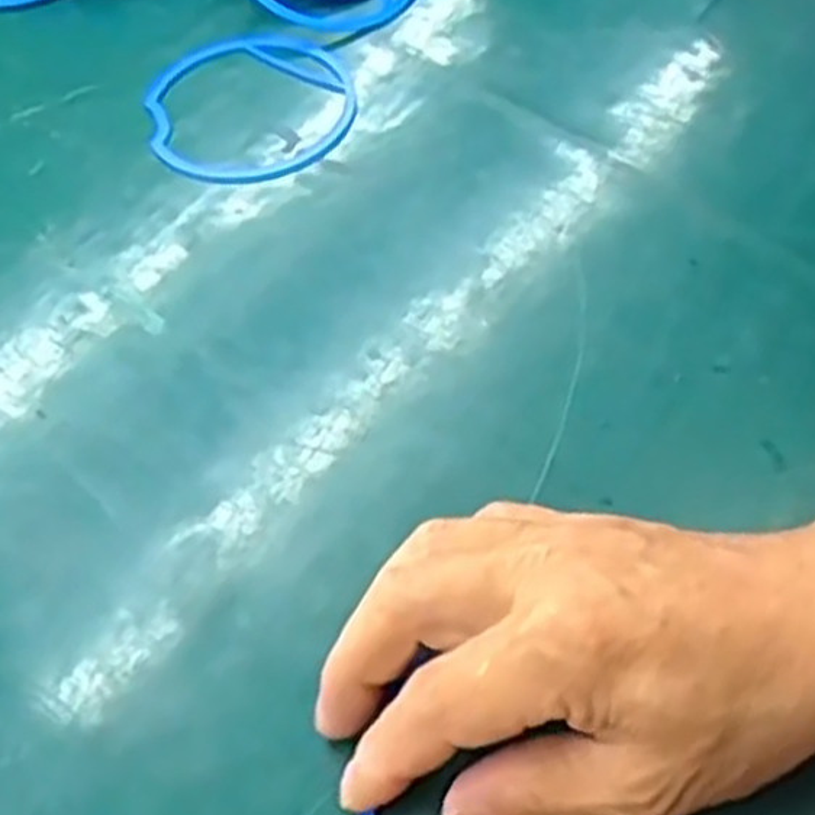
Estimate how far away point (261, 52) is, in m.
0.513
